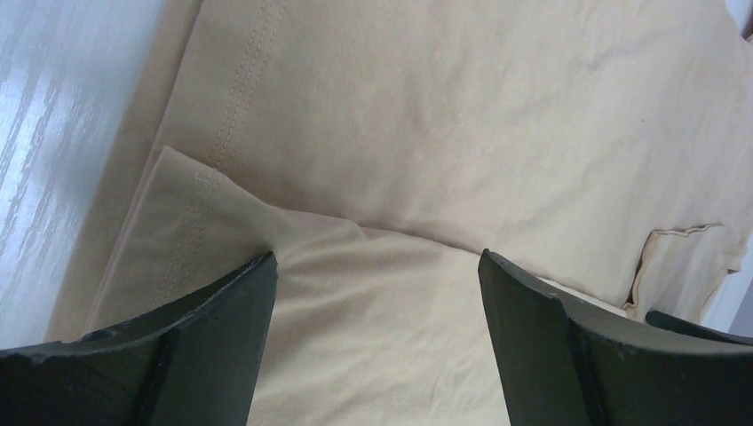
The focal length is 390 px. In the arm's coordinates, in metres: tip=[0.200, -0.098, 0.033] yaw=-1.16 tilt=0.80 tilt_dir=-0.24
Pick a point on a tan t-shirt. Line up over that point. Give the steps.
Tan t-shirt: pixel (426, 160)
Where the gripper would land: (347, 243)
Error right in the picture ≈ 0.042 m
Error up in the picture ≈ 0.034 m
Picture right, in the arm's axes = (cos(yaw), sin(yaw)) = (cos(-1.16), sin(-1.16)) = (0.399, -0.917)
Picture up, in the arm's axes = (-sin(yaw), cos(yaw)) = (0.917, 0.399)
Move = error right * picture right + error up * picture up = 0.042 * (0.399, -0.917) + 0.034 * (0.917, 0.399) = (0.048, -0.025) m
Goal = tip + move = (0.200, -0.098) + (0.048, -0.025) = (0.248, -0.123) m
Distance to move = sqrt(0.048^2 + (-0.025)^2) = 0.054 m
Lined up before moving (within 0.02 m)? 0.054 >= 0.02, so no
